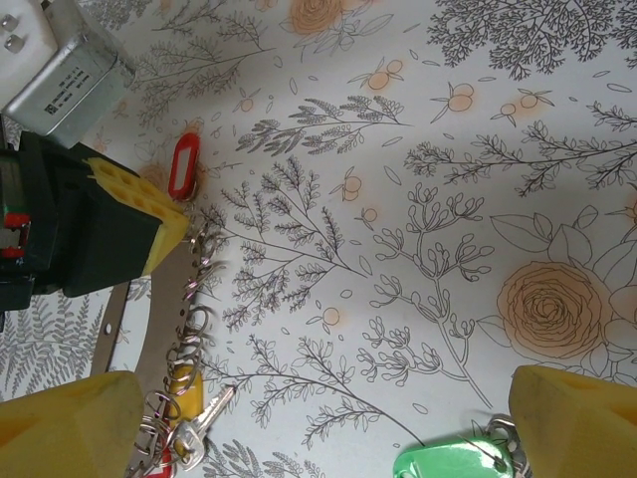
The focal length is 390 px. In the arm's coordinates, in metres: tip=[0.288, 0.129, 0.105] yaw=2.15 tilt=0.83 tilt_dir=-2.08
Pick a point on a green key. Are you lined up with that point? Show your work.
Green key: pixel (465, 457)
Where the gripper would land if lowered vertically: (418, 368)
Error right in the image ≈ 0.016 m
Error up in the image ≈ -0.033 m
Image right, in the arm's axes = (cos(yaw), sin(yaw)) = (cos(2.15), sin(2.15)) = (-0.547, 0.837)
Image up, in the arm's axes = (-sin(yaw), cos(yaw)) = (-0.837, -0.547)
Move = error right · image right + error up · image up = 0.016 · (-0.547, 0.837) + (-0.033) · (-0.837, -0.547) = (0.019, 0.031) m
Target = tip + move = (0.288, 0.129) + (0.019, 0.031) = (0.307, 0.160) m
Distance to move = √(0.019² + 0.031²) = 0.036 m
Lined up (within 0.02 m)? 0.036 ≥ 0.02, so no
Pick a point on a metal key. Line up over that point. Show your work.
Metal key: pixel (189, 432)
Where the gripper would land if lowered vertically: (418, 368)
Error right in the image ≈ -0.132 m
Error up in the image ≈ -0.036 m
Image right, in the arm's axes = (cos(yaw), sin(yaw)) = (cos(2.15), sin(2.15)) = (-0.547, 0.837)
Image up, in the arm's axes = (-sin(yaw), cos(yaw)) = (-0.837, -0.547)
Move = error right · image right + error up · image up = -0.132 · (-0.547, 0.837) + (-0.036) · (-0.837, -0.547) = (0.102, -0.091) m
Target = tip + move = (0.288, 0.129) + (0.102, -0.091) = (0.390, 0.038) m
Distance to move = √(0.102² + (-0.091)²) = 0.137 m
Lined up before the move (within 0.02 m)? 0.137 ≥ 0.02, so no
